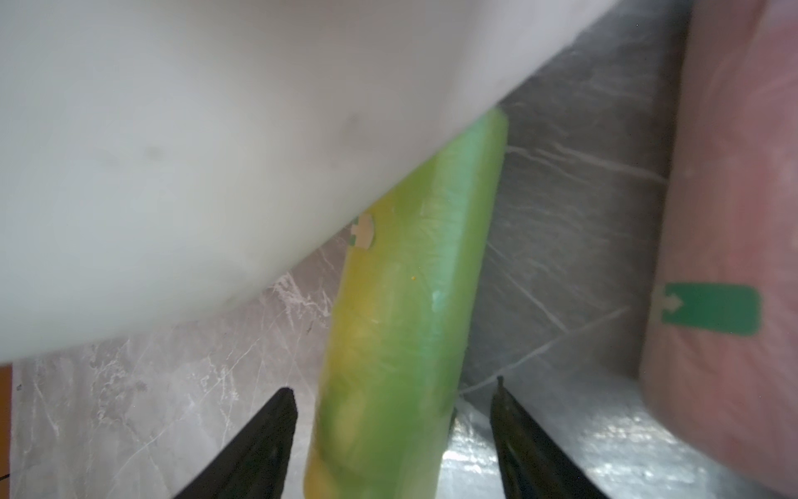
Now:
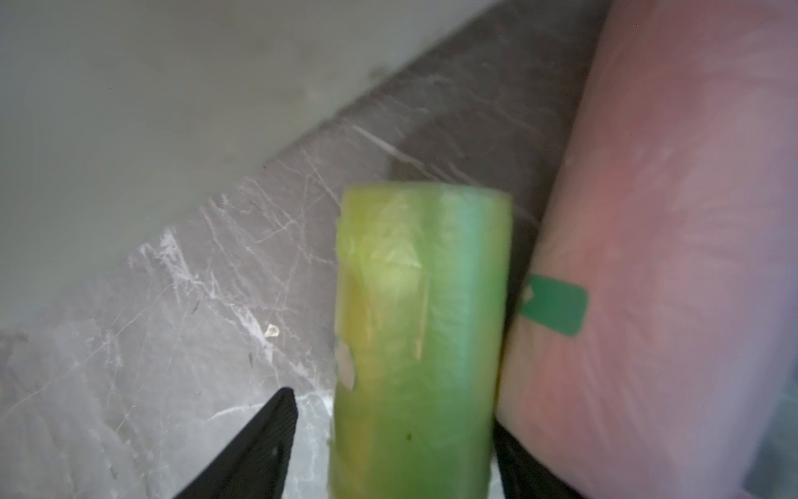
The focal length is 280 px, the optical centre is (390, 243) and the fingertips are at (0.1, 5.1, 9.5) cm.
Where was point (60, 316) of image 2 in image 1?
[177, 359]
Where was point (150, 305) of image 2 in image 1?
[263, 334]
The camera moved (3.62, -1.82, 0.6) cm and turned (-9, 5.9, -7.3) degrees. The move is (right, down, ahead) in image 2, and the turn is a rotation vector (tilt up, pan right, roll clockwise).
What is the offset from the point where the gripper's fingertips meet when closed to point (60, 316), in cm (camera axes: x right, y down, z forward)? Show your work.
In image 1: (177, 359)
Lens distortion: small
Without the rotation = (177, 359) rotated by (9, -5.9, 7.3) degrees = (128, 288)
Parallax in x = 128 - 60 = 68 px
Pixels from centre = 128 - 390 = -262 px
Depth = (focal length × move right - pixels from centre × move ahead) / parallax = (280 × 3.62 - (-262) × 0.6) / 68 = (1013.6 - (-157.2)) / 68 = 1170.8 / 68 = 17.2 cm
Right of the camera ≈ -20.4 cm
Down from the camera ≈ 4.2 cm
Offset = (right, down, depth) - fingertips = (-20.4, 4.2, 17.2) - (0.1, 5.1, 9.5) = (-20.5, -0.9, 7.7) cm
If I closed now, would that point be between the fingertips? no
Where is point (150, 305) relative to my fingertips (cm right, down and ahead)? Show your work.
In image 1: (263, 334)
Lens distortion: small
Without the rotation = (263, 334) rotated by (9, -5.9, 7.3) degrees = (223, 272)
Parallax in x = 223 - 150 = 73 px
Pixels from centre = 223 - 390 = -167 px
Depth = (focal length × move right - pixels from centre × move ahead) / parallax = (280 × 3.62 - (-167) × 0.6) / 73 = (1013.6 - (-100.2)) / 73 = 1113.8 / 73 = 15.3 cm
Right of the camera ≈ -13.2 cm
Down from the camera ≈ 3.1 cm
Offset = (right, down, depth) - fingertips = (-13.2, 3.1, 15.3) - (0.1, 5.1, 9.5) = (-13.3, -2.0, 5.8) cm
If I closed now, would that point be between the fingertips? no
